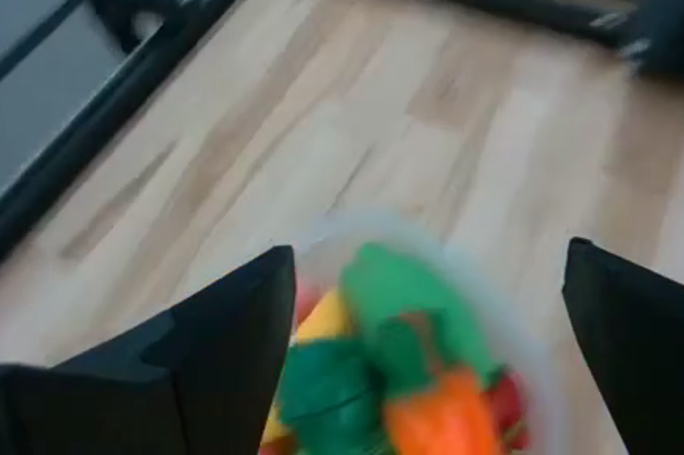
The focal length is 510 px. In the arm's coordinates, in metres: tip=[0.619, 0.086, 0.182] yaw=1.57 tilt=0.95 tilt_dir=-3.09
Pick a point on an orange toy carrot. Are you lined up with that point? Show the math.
Orange toy carrot: at (438, 418)
Where the gripper would land, going straight down: (423, 375)
Error right in the image ≈ 0.005 m
Error up in the image ≈ -0.014 m
Image right, in the arm's axes = (cos(yaw), sin(yaw)) = (cos(1.57), sin(1.57)) = (0.001, 1.000)
Image up, in the arm's axes = (-sin(yaw), cos(yaw)) = (-1.000, 0.001)
Move = error right × image right + error up × image up = 0.005 × (0.001, 1.000) + (-0.014) × (-1.000, 0.001) = (0.014, 0.005) m
Target = tip + move = (0.619, 0.086) + (0.014, 0.005) = (0.633, 0.091) m
Distance to move = √(0.014² + 0.005²) = 0.015 m
Lined up (within 0.02 m)? 0.015 < 0.02, so yes
